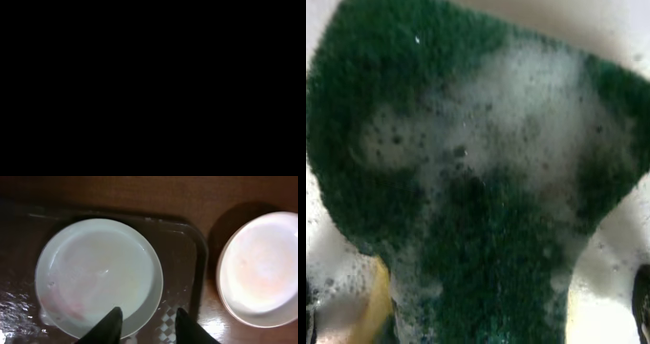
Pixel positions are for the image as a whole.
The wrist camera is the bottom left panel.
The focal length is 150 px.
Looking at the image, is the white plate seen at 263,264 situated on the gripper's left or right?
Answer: Right.
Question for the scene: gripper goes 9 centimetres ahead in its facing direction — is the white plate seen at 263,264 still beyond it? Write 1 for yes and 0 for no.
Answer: 1
